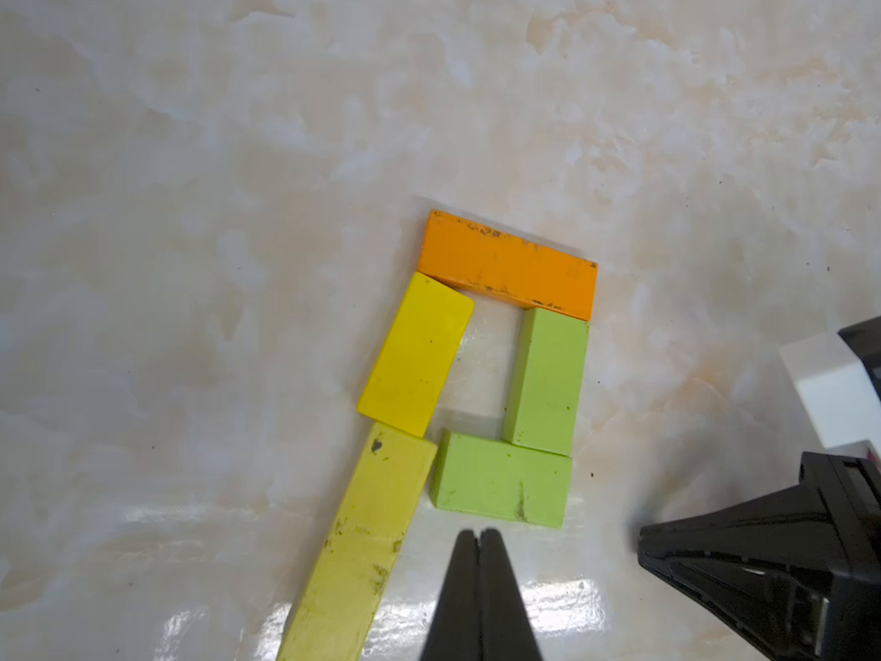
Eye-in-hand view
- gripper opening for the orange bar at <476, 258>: 2.9 centimetres
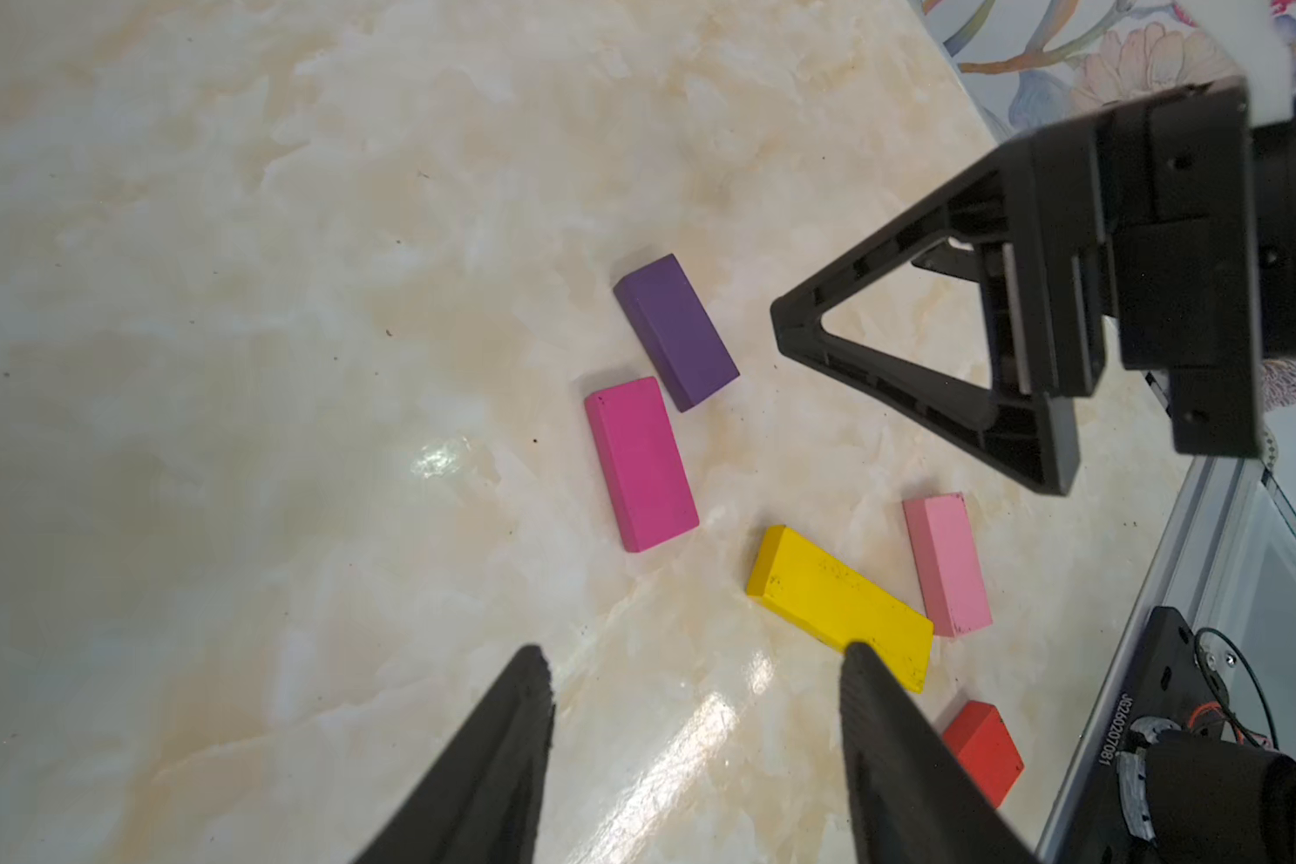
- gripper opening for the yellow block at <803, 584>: 3.2 centimetres
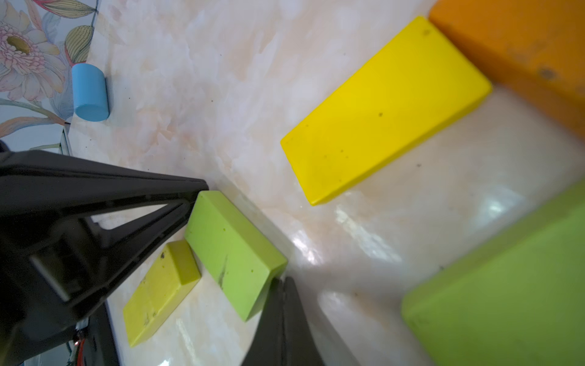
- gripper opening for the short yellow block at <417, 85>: 3.0 centimetres
